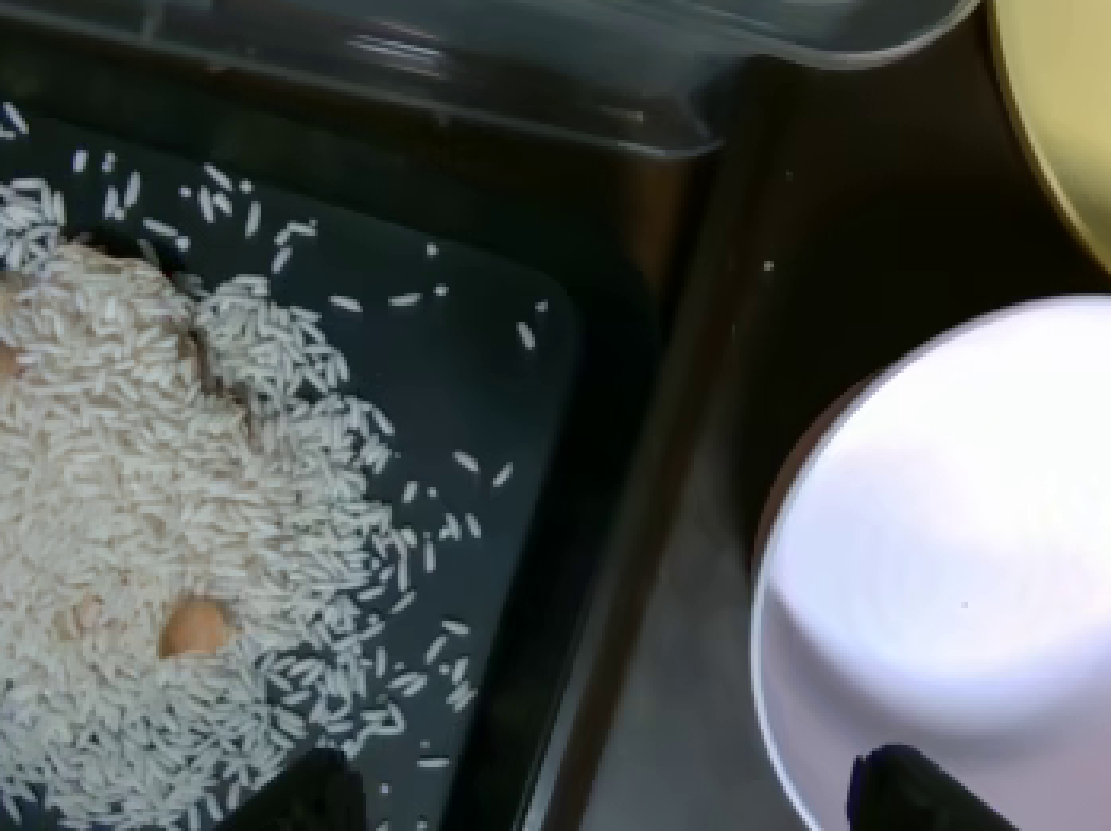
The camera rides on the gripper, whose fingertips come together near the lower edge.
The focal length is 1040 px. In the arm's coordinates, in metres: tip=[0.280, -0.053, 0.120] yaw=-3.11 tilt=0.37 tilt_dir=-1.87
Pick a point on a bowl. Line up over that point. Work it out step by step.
Bowl: pixel (1061, 574)
Spot straight below the gripper: (520, 530)
Offset right in the picture ≈ 0.122 m
Offset up in the picture ≈ -0.012 m
Picture right, in the arm's axes = (cos(yaw), sin(yaw)) = (cos(-3.11), sin(-3.11)) = (-1.000, -0.032)
Picture up, in the arm's axes = (-sin(yaw), cos(yaw)) = (0.032, -1.000)
Move = offset right · picture right + offset up · picture up = 0.122 · (-1.000, -0.032) + (-0.012) · (0.032, -1.000) = (-0.122, 0.008) m
New position = tip + move = (0.280, -0.053) + (-0.122, 0.008) = (0.158, -0.045) m
Length of the move = √((-0.122)² + 0.008²) = 0.122 m
Lined up before moving (within 0.02 m)? 0.122 ≥ 0.02, so no
